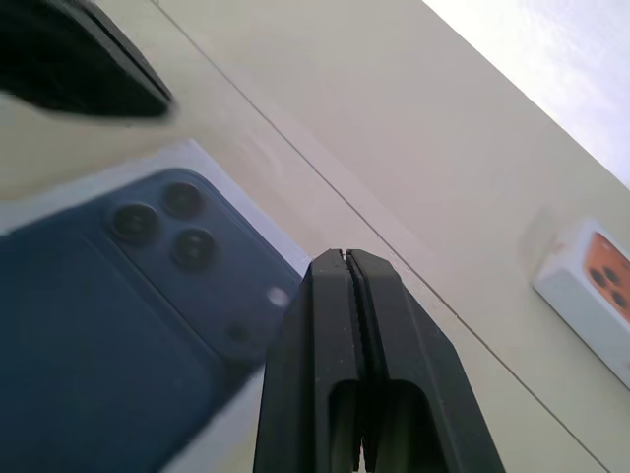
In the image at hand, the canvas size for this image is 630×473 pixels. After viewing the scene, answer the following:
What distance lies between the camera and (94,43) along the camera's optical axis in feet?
0.34

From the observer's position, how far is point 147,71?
0.397 feet

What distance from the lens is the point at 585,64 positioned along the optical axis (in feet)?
1.72

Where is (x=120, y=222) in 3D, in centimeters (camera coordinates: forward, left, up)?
(14.0, 6.8, 0.5)

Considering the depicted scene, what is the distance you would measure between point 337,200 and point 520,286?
14.0 centimetres

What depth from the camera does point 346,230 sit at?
218 millimetres

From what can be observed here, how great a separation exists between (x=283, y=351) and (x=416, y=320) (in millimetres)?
24

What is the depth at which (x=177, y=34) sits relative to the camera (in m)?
0.26

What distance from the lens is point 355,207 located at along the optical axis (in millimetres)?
232

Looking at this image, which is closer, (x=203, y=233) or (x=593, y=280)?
(x=203, y=233)

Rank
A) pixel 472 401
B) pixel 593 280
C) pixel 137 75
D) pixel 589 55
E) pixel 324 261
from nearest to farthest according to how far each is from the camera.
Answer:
pixel 472 401 → pixel 324 261 → pixel 137 75 → pixel 593 280 → pixel 589 55

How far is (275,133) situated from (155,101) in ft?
0.41

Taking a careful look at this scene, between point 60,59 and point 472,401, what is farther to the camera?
point 60,59

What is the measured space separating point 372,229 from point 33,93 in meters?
0.17

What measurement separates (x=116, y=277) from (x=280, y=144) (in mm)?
137

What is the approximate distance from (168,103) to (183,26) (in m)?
0.18

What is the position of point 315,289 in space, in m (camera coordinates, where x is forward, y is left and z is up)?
(0.073, -0.001, -0.010)

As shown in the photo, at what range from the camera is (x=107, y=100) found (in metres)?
0.12

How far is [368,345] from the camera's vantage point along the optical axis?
6.4 centimetres

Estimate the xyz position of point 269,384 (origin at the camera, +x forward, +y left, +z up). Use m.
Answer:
(0.061, 0.006, -0.023)

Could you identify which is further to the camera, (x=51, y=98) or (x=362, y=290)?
(x=51, y=98)

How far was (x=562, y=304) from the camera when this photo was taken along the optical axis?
259 millimetres

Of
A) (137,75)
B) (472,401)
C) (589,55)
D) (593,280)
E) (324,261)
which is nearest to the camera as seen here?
(472,401)
